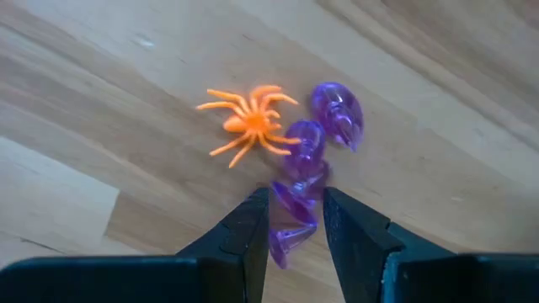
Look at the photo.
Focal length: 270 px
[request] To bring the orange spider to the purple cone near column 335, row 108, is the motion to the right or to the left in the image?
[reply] right
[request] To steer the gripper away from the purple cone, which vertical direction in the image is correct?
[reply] down
